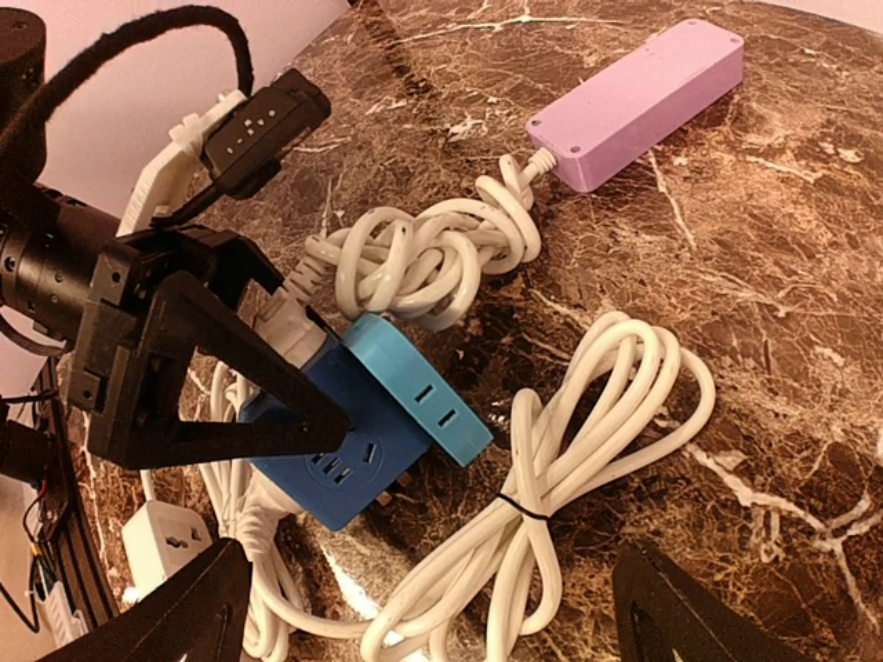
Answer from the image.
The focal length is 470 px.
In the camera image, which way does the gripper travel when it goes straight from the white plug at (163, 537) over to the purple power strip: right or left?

Right

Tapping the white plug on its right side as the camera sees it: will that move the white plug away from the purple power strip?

Yes

